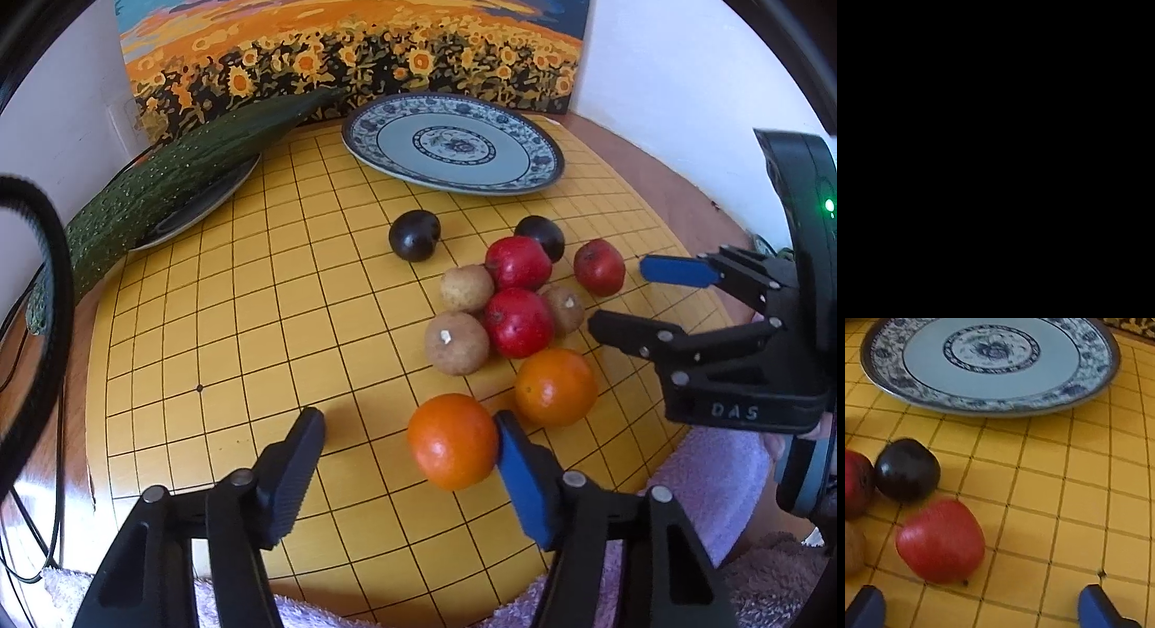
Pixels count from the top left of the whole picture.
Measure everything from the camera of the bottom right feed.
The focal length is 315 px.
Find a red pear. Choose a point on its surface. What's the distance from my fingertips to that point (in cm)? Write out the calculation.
Where the fingertips would meet: pixel (986, 591), depth ≈ 12.9 cm
Red pear: pixel (940, 540), depth ≈ 10.5 cm
Forward = object depth - fingertip depth = 10.5 - 12.9 = -2.4 cm
Right of the fingertips ≈ -1.6 cm
Down from the fingertips ≈ -2.5 cm
Straight-line distance = sqrt(forward^2 + right^2 + down^2) = sqrt((-2.4)^2 + (-1.6)^2 + (-2.5)^2) = 3.8 cm
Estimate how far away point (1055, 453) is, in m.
0.159
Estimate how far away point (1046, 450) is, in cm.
16.1
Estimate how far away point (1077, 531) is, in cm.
13.7
